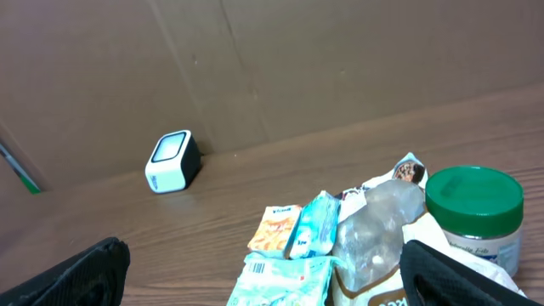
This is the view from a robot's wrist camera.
> The green-lidded jar: still ahead of the fingertips after they advance 5 centimeters in the direction they face? Write 1 for yes and 0 for no.
1
> Determine the axial distance between the fingertips and the teal packet. Use cm. Answer in a sentence.
For the fingertips to be even with the teal packet, the arm must advance 12.4 centimeters.
> How much should the hand move up or down, in its own frame, to line up with the teal packet? Use cm. Answer in a sentence.
Measured in the wrist cam image, the teal packet's vertical distance from the end effector's aim line is 16.0 centimeters down.
> Is the green-lidded jar further left than the gripper is? Write 1 for yes and 0 for no.
0
> From the wrist camera, does the teal packet show up left or right of the gripper? Answer in a sentence.
Relative to the end effector, the teal packet falls on the right.
